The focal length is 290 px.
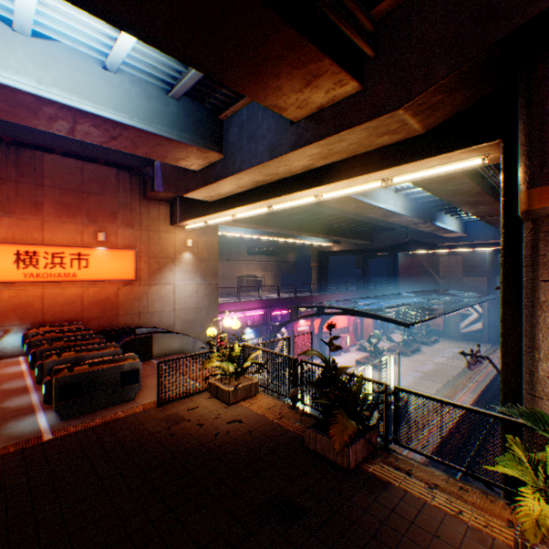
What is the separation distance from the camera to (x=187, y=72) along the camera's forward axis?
8.17m

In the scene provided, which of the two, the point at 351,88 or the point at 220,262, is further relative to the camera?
the point at 220,262

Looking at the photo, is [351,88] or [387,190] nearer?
[351,88]

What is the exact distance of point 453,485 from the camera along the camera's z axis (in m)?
4.81

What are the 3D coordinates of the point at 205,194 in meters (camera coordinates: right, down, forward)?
(-2.92, -3.39, 12.40)

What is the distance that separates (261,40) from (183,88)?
169 inches

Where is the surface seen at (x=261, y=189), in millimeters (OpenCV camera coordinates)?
(-501, -3253, 11087)

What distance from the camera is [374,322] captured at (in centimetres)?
4231

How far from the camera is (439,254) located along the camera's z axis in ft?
143

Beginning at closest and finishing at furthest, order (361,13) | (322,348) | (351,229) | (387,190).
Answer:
(361,13) < (387,190) < (322,348) < (351,229)

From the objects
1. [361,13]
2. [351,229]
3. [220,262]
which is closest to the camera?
[361,13]

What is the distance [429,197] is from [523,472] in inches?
841

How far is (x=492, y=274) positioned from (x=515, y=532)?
48113 mm

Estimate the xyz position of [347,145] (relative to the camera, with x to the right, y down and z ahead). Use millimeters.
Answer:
(1879, -3347, 7496)

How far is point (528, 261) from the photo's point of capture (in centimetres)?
493

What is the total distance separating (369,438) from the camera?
222 inches

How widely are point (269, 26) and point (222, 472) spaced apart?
770 cm

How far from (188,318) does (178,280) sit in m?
2.41

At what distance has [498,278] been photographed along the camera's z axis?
4527cm

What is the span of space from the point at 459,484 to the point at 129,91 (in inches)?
460

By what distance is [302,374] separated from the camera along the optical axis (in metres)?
7.65

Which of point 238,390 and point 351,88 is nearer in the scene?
point 351,88

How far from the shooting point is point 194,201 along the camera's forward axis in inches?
583
